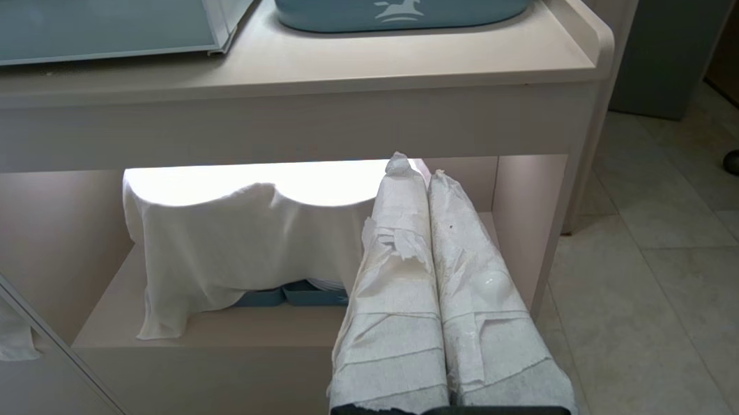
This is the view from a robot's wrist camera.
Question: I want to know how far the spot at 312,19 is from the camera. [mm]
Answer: 554

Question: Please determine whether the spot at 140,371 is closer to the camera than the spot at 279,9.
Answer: no

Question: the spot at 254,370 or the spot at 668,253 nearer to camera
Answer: spot at 254,370

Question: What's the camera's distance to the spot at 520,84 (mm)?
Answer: 456

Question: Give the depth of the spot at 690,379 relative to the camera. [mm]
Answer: 1089

